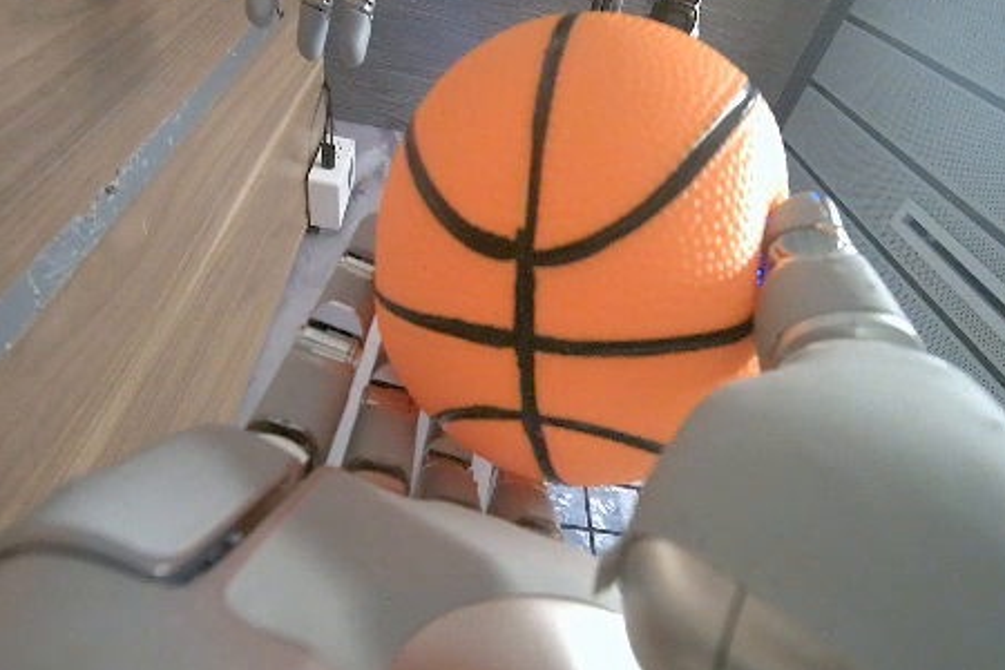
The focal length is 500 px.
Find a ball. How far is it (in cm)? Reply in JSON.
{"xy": [584, 188], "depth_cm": 8.8}
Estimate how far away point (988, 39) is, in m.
1.228
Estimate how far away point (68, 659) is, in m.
0.045
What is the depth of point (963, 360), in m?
1.180
